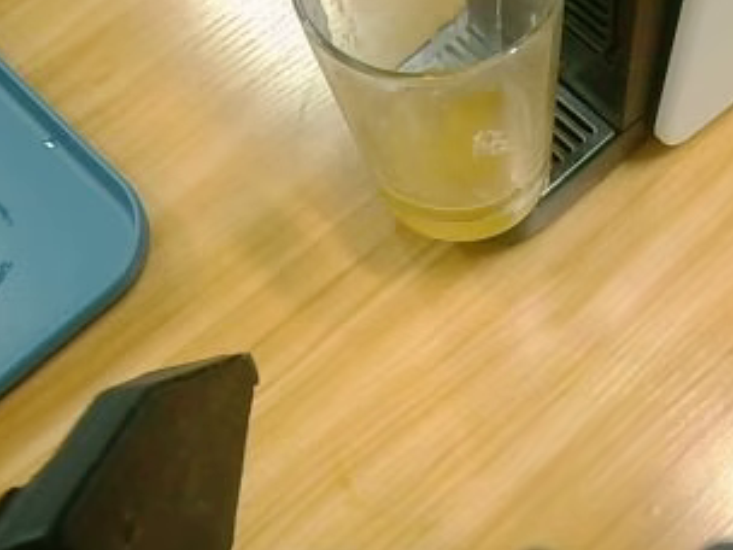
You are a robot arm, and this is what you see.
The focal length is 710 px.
| the surface at (225, 372) camera distance (cm) | 11.7 |
| the surface at (497, 346) camera distance (cm) | 26.7 |
| the surface at (218, 232) camera distance (cm) | 31.4 |
| the surface at (237, 54) camera distance (cm) | 35.6 |
| the surface at (210, 285) camera distance (cm) | 30.3 |
